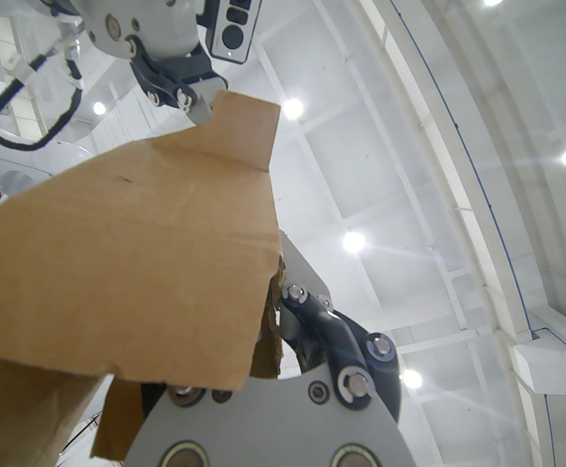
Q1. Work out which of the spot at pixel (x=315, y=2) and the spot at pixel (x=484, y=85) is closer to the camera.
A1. Should be the spot at pixel (x=484, y=85).

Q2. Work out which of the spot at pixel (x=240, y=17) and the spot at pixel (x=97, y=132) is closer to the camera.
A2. Should be the spot at pixel (x=240, y=17).

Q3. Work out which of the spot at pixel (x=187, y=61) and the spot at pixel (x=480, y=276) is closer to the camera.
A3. Should be the spot at pixel (x=187, y=61).

